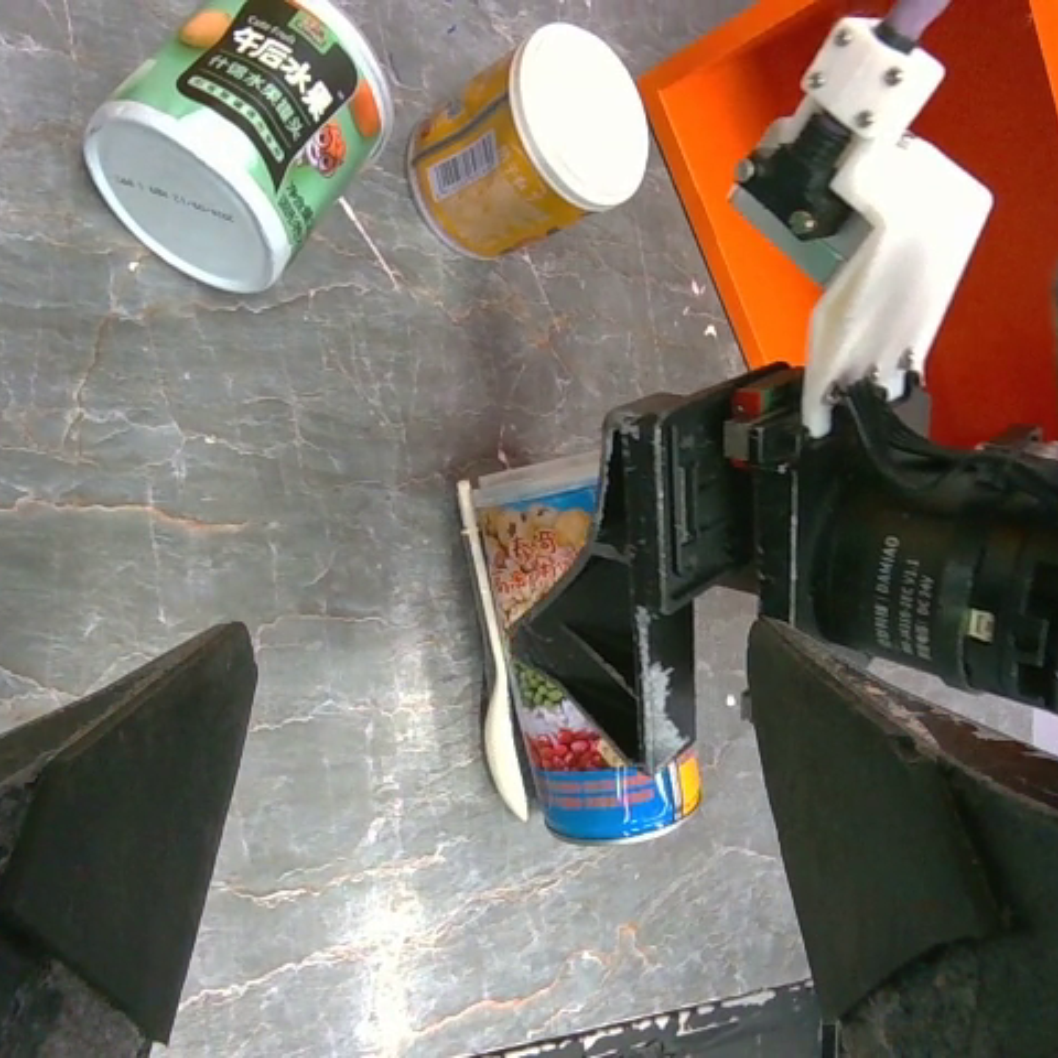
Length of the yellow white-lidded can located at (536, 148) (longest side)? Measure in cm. 9.5 centimeters
